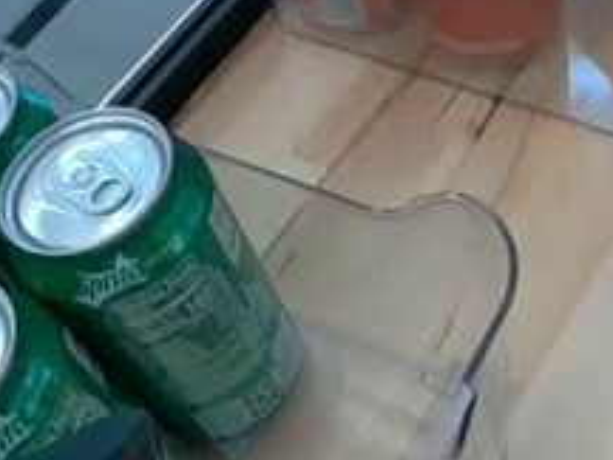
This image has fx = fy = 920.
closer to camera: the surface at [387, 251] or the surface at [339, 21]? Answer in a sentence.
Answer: The surface at [387, 251] is closer to the camera.
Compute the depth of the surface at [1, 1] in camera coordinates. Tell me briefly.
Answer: 218.9 centimeters.
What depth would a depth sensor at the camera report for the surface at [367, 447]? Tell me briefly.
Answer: About 33.6 centimeters.
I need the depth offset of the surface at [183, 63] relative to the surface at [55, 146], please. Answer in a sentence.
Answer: Depth difference is 18.8 centimeters.
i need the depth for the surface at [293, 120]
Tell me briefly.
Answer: Roughly 44.9 centimeters from the viewpoint.
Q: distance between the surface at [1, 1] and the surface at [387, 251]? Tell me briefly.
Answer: Estimated: 201.4 centimeters.
